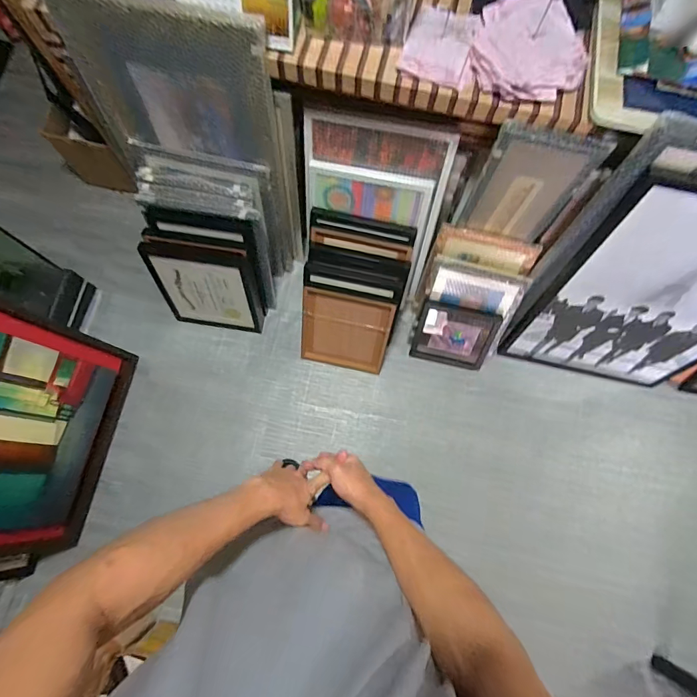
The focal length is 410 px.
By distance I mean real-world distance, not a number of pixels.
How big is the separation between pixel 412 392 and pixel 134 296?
3.617 feet

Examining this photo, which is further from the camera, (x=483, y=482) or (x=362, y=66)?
(x=483, y=482)

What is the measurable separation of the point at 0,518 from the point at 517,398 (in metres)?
1.60

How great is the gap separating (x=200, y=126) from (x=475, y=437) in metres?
1.30

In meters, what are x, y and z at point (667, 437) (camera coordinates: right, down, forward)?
(1.176, 0.330, 1.508)

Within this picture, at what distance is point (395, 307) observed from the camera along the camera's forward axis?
1245 millimetres

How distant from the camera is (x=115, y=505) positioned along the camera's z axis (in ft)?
4.30

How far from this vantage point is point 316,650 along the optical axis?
278 millimetres

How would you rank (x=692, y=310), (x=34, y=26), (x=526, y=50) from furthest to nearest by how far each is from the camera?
(x=692, y=310)
(x=34, y=26)
(x=526, y=50)

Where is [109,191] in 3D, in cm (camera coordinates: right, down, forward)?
(-87.2, -57.1, 149.2)

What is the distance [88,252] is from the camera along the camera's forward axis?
60.05 inches

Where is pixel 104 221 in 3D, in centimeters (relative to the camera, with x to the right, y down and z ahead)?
(-90.8, -47.4, 152.3)

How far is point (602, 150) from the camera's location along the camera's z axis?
0.85 meters

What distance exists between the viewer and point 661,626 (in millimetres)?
1268

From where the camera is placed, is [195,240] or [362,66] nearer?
[362,66]

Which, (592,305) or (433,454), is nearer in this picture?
(592,305)

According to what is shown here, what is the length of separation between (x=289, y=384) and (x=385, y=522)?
0.98 m

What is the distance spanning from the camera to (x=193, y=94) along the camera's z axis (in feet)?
3.29

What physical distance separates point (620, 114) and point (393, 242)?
0.59m

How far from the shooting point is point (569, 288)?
111.8 centimetres

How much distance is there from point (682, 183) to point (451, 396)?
86.3cm

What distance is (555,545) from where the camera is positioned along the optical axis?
137.9 cm

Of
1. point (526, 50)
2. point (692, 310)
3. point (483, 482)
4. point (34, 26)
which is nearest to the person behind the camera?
point (526, 50)
